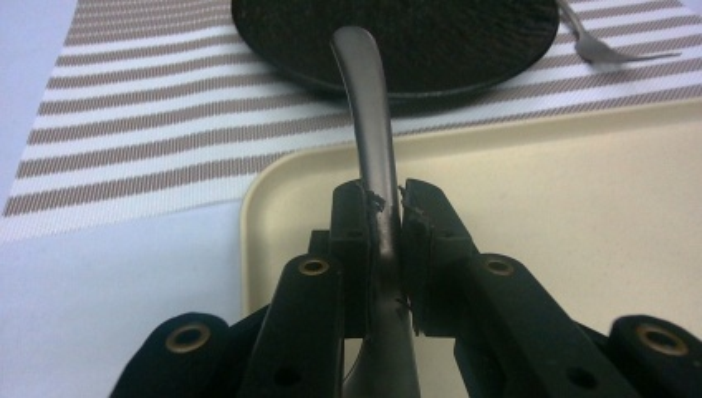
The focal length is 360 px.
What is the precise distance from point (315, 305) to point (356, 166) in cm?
11.8

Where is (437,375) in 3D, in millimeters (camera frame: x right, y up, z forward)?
(31, -62, 126)

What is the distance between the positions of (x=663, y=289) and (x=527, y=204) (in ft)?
0.197

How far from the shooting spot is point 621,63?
0.755 ft

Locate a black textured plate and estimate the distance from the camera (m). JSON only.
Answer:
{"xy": [398, 42], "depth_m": 0.228}

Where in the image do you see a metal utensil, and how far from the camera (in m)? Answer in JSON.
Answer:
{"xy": [370, 106], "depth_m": 0.112}

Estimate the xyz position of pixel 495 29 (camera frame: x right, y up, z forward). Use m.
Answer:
(0.094, 0.109, 0.229)

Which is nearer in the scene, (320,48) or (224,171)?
(224,171)

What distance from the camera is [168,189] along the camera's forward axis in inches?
6.84

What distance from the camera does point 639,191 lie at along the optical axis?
0.559 feet

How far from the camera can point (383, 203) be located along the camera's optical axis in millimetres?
97

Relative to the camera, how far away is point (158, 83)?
0.218 m

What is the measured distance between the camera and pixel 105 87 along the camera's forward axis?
0.215m

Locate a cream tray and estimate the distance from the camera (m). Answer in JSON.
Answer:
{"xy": [580, 216], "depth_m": 0.163}

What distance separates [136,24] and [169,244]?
18.7 centimetres

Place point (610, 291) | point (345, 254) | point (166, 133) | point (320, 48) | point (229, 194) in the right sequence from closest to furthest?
point (345, 254)
point (610, 291)
point (229, 194)
point (166, 133)
point (320, 48)

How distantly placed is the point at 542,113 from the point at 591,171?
0.151 feet

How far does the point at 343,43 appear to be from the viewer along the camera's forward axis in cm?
13.2

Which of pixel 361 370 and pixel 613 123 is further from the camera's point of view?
pixel 613 123

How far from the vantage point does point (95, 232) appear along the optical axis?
6.32 inches
